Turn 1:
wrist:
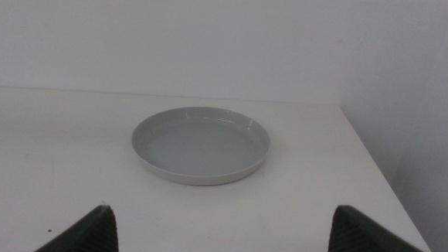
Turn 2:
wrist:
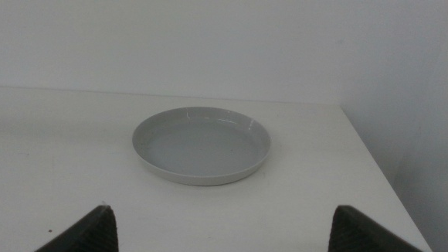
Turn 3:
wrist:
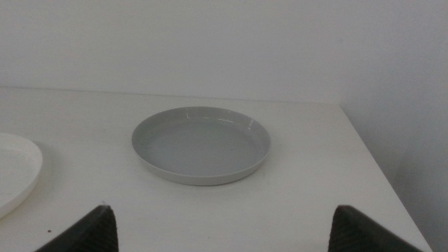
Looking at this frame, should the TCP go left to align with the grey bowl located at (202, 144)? Yes
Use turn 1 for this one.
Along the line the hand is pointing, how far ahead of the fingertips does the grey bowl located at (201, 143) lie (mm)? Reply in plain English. Along where the gripper points, the separation between its tips and the grey bowl located at (201, 143) is 350 mm.
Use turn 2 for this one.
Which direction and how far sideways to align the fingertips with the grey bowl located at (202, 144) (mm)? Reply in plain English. The side-to-side move that centers the gripper on the grey bowl located at (202, 144) is 11 mm to the left.
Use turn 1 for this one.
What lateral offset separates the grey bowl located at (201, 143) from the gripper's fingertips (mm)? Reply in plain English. Measured left/right from the fingertips, the grey bowl located at (201, 143) sits 12 mm to the left.
